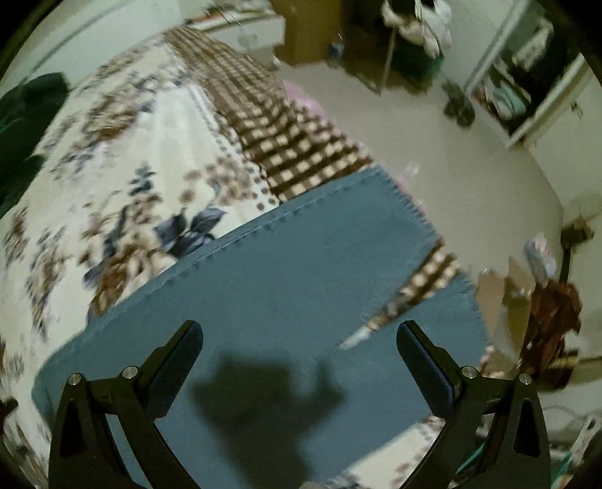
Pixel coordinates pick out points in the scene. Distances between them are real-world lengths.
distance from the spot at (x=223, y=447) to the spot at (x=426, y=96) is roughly 195.1cm
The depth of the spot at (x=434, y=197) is 86.5cm.
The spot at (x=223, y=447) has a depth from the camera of 17.7cm.
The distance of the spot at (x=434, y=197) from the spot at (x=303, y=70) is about 110.4cm.
